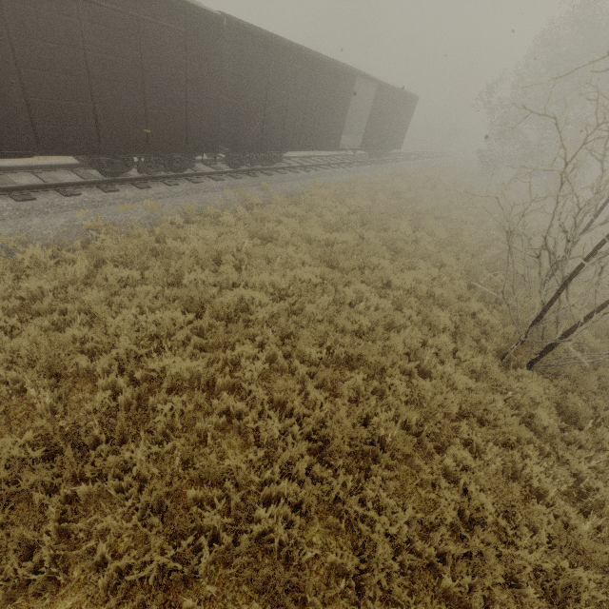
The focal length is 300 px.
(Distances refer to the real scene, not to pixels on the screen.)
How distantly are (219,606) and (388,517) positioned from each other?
7.00ft

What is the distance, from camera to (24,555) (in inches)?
118

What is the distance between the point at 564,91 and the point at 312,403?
32337mm

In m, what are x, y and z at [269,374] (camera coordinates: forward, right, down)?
(5.71, -0.65, 1.31)

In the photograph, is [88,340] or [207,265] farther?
[207,265]

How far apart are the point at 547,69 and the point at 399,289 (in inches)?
1109

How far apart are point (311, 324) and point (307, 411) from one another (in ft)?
7.58

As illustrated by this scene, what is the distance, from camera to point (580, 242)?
1777cm

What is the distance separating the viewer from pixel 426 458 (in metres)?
5.01

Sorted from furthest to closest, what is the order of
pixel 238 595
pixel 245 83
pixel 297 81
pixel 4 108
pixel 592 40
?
pixel 592 40 > pixel 297 81 > pixel 245 83 > pixel 4 108 > pixel 238 595

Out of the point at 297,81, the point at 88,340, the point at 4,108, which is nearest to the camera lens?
the point at 88,340

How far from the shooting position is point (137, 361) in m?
5.19

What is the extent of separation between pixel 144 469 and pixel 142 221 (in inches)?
277

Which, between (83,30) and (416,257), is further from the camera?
(416,257)

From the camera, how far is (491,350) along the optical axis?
7473mm

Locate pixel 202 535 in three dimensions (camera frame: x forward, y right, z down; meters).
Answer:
(3.58, -1.20, 2.71)

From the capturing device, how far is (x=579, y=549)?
4164 mm

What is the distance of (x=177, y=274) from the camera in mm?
6914

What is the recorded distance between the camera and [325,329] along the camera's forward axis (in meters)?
6.27

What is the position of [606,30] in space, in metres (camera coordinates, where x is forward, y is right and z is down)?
(20.30, 20.14, -18.24)

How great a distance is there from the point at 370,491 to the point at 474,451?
221 centimetres

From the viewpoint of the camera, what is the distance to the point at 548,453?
18.1ft

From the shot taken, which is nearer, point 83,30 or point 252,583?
point 252,583
